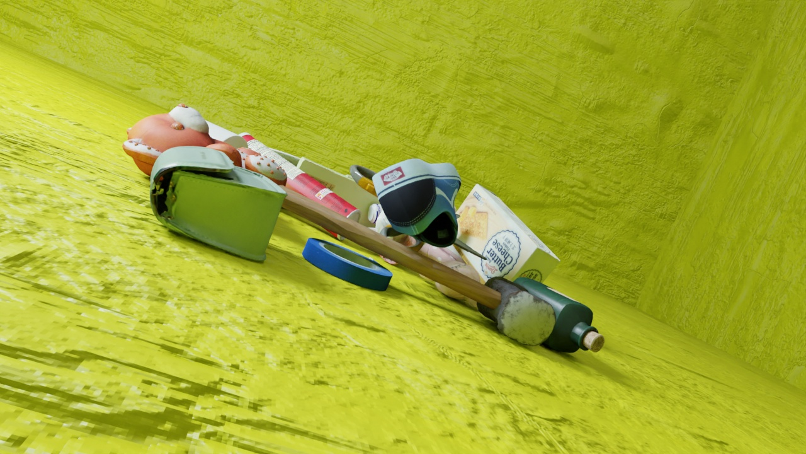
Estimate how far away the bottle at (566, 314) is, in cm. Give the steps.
Edge pixels: (513, 281), (602, 346)
Real size across the view ≈ 13.2 cm
Size in pixels = √((602 - 513)² + (346 - 281)²) = 110 px
Focal length ≈ 580 px
Distance from the camera = focal length · real size / size in pixels = 580 · 13.2 / 110 = 69.6 cm
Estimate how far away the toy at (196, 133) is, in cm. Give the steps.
Edge pixels: (123, 150), (272, 160)
Real size across the view ≈ 17.2 cm
Size in pixels = √((272 - 123)² + (160 - 150)²) = 149 px
Distance from the camera = focal length · real size / size in pixels = 580 · 17.2 / 149 = 67.0 cm
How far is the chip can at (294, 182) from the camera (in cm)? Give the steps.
Edge pixels: (240, 135), (359, 216)
Real size across the view ≈ 20.8 cm
Size in pixels = √((359 - 240)² + (216 - 135)²) = 144 px
Distance from the camera = focal length · real size / size in pixels = 580 · 20.8 / 144 = 83.8 cm
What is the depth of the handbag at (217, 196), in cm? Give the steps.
Edge pixels: (150, 174), (276, 222)
Real size across the view ≈ 11.6 cm
Size in pixels = √((276 - 150)² + (222 - 174)²) = 135 px
Distance from the camera = focal length · real size / size in pixels = 580 · 11.6 / 135 = 49.8 cm
